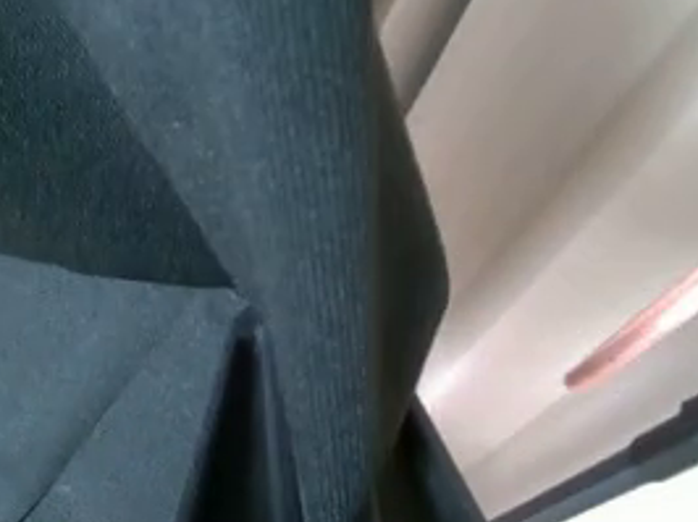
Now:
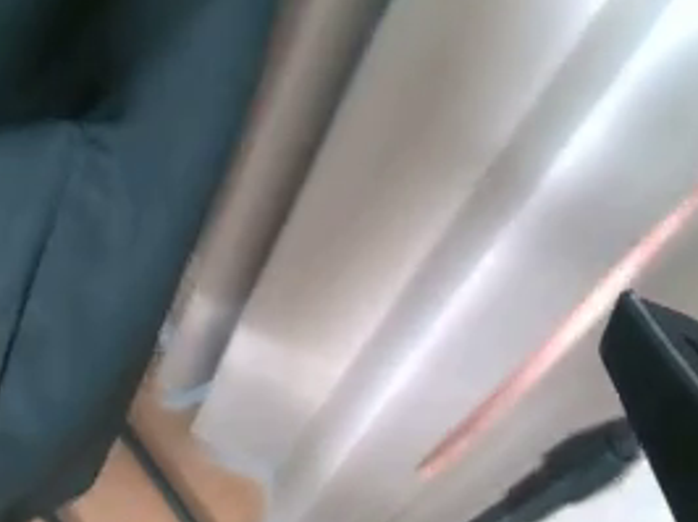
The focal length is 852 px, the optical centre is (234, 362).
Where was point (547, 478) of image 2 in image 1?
[683, 430]
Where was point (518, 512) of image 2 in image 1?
[645, 466]
